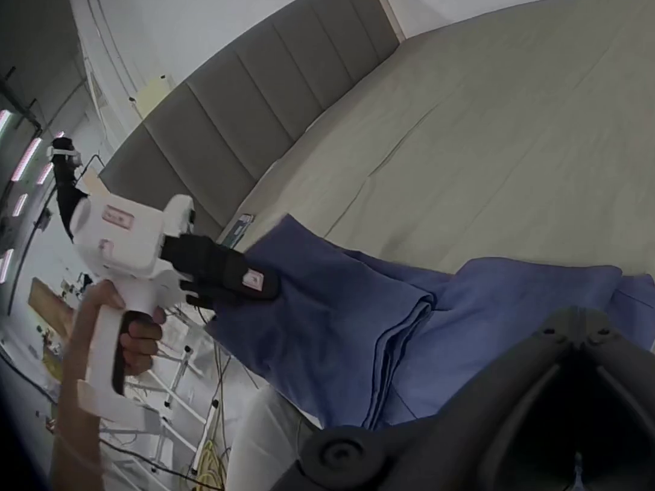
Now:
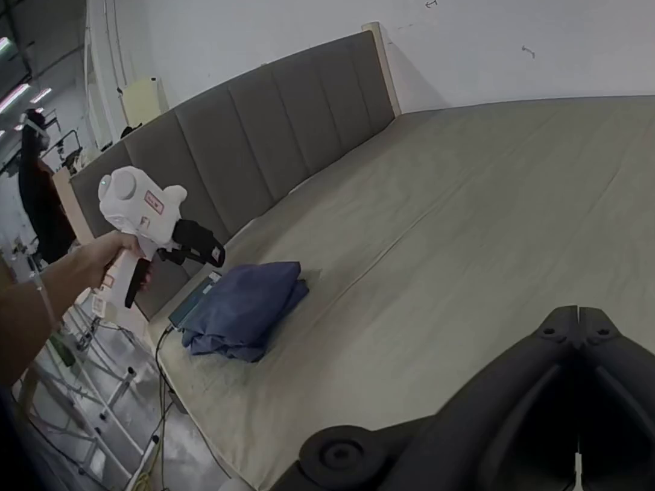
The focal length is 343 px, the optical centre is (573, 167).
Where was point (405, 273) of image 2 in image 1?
[407, 165]
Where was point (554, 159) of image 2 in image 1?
[547, 48]
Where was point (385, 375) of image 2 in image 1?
[386, 253]
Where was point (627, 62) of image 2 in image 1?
out of view
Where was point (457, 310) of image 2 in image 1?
[451, 186]
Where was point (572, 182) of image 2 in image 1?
[562, 64]
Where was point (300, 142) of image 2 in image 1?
[309, 82]
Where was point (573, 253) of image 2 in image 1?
[559, 122]
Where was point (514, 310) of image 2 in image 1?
[501, 177]
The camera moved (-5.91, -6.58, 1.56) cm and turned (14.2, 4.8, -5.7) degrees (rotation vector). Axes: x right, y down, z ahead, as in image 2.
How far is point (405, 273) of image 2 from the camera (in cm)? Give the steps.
Match in image 1: (407, 165)
Lens distortion: too large to triangulate
Depth by eye ~ 44.6 cm
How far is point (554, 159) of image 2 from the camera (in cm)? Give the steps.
Match in image 1: (547, 48)
Lens distortion: small
Corrected for the turn = (547, 48) rotated by (-14.2, -4.8, 5.7) degrees = (527, 133)
Disparity in x = 527 - 554 = -27 px
Pixels from centre = 527 - 573 = -46 px
Depth = (focal length * move right - pixels from centre * move ahead) / disparity = (343 * (-5.91) - (-46) * 1.56) / (-27) = (-2027.13 - (-71.76)) / (-27) = -1955.37 / (-27) = 72.4 cm
